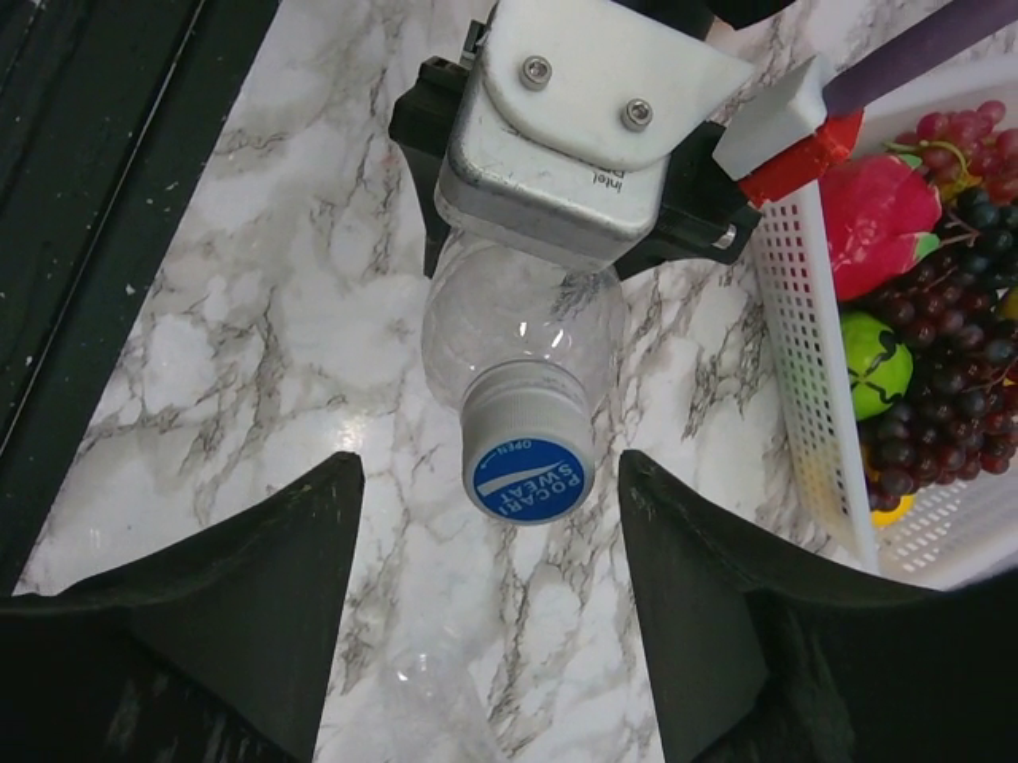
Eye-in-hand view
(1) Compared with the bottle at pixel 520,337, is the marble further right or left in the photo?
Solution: left
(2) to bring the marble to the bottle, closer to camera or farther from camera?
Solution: closer
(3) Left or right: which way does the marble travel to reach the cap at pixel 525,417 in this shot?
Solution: right
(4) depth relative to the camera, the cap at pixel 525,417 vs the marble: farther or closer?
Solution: closer
